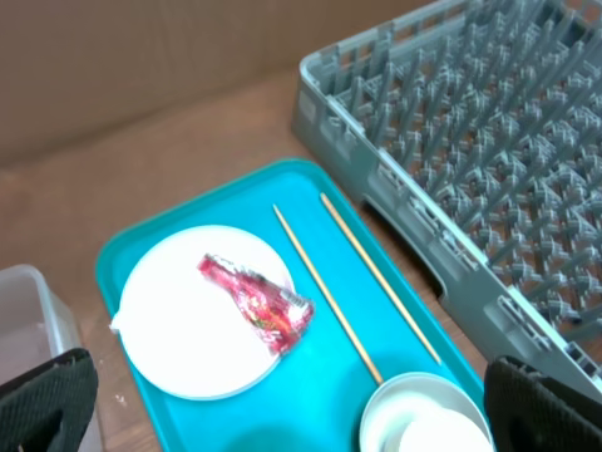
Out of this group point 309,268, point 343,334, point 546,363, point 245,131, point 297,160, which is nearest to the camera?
point 546,363

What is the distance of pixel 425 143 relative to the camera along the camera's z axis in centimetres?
58.1

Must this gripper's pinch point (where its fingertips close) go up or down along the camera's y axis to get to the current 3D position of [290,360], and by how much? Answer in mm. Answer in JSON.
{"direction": "down", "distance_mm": 110}

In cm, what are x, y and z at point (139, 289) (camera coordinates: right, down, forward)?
(-17.3, 6.8, 43.2)

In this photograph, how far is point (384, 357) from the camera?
443 millimetres

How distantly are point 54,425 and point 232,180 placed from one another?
18.62 inches

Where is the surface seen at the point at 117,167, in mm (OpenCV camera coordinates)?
(-245, -78, 538)

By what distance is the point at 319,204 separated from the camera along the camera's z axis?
52.9cm

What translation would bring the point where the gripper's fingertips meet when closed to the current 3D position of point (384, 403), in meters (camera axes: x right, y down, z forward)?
(0.087, 0.144, 0.314)

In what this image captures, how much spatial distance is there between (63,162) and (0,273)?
0.226 m

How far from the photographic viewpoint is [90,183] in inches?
20.60

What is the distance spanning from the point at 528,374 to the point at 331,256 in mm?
414

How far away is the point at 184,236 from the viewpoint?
468mm

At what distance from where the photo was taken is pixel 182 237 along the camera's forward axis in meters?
0.467

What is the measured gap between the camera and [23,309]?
404 millimetres

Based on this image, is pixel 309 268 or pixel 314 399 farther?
pixel 309 268

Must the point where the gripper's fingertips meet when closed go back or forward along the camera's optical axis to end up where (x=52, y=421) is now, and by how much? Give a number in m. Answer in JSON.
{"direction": "back", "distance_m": 0.017}

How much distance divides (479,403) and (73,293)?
45.7 centimetres

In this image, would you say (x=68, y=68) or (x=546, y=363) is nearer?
(x=546, y=363)

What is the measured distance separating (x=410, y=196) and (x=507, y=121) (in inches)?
10.37

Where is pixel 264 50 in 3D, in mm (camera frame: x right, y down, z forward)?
(-54, -252, 586)

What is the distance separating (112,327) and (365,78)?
0.464 metres

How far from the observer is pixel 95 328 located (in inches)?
17.22

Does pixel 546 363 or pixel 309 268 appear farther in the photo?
pixel 309 268

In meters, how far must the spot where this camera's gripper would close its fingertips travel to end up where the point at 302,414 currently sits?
0.352

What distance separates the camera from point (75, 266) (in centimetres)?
46.9

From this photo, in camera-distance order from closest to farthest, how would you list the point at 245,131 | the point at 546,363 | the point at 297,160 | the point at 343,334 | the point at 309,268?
the point at 546,363, the point at 343,334, the point at 309,268, the point at 297,160, the point at 245,131
